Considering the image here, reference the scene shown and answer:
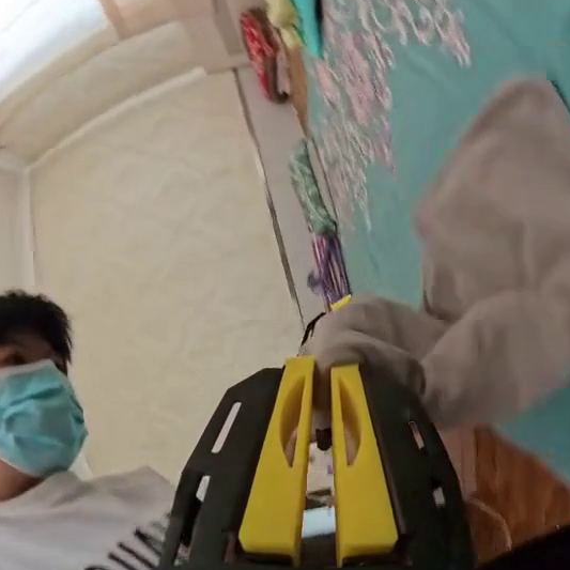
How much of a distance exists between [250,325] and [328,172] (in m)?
1.05

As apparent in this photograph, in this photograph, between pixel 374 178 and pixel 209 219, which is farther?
pixel 209 219

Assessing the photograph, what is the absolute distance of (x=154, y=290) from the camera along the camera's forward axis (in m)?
2.02

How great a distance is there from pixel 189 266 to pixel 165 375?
2.556 ft

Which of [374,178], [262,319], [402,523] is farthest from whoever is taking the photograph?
[262,319]

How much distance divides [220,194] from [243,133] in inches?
18.82

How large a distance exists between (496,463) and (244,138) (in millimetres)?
2477

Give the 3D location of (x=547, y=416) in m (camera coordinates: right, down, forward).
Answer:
(0.239, 0.103, 0.188)

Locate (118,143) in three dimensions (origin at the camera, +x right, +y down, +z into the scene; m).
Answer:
(-1.316, -1.194, 2.155)

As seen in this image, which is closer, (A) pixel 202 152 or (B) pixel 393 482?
(B) pixel 393 482

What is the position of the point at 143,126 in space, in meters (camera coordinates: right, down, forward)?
(-1.096, -1.297, 2.145)

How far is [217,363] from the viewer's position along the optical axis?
6.390ft

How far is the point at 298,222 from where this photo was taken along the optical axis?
6.305 feet

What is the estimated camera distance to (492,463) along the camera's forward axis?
3.568 ft

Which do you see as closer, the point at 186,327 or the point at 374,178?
the point at 374,178

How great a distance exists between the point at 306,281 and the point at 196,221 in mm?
849

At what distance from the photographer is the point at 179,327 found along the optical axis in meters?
1.99

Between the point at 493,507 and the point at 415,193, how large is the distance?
5.472ft

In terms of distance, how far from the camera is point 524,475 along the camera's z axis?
2.653 feet

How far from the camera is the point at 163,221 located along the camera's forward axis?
2049 millimetres

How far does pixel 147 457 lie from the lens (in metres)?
1.98

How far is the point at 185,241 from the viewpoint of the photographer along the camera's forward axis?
2020 mm

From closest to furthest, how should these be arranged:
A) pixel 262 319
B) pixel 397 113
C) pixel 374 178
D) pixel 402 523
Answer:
pixel 402 523 → pixel 397 113 → pixel 374 178 → pixel 262 319
